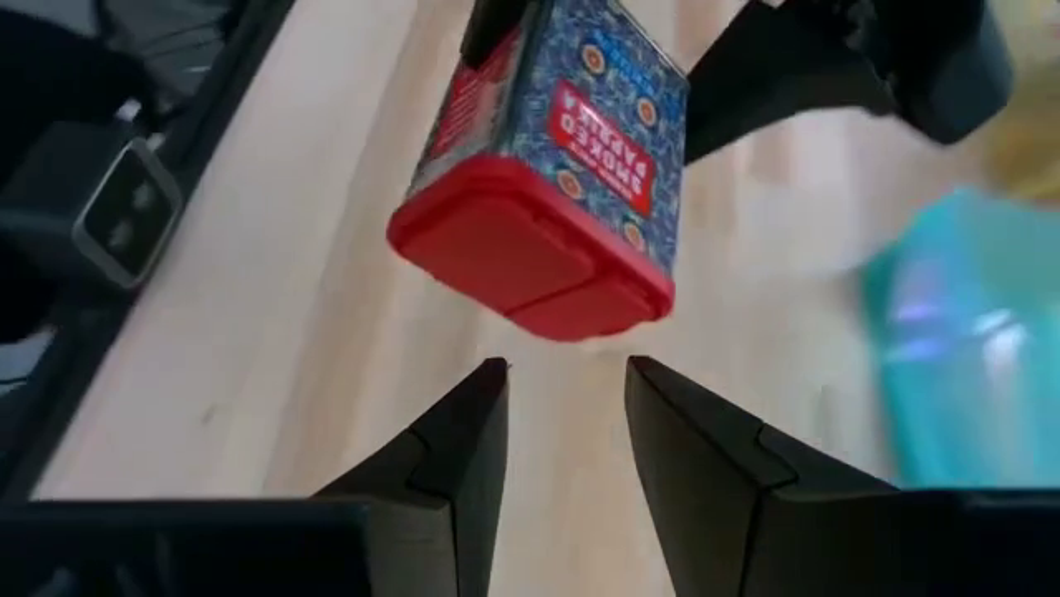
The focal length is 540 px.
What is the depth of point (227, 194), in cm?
23.9
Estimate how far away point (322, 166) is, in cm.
25.6
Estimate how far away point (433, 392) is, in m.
0.226
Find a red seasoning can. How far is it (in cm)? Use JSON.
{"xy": [535, 218], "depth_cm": 11.5}
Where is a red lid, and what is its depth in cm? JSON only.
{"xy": [487, 229], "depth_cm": 12.1}
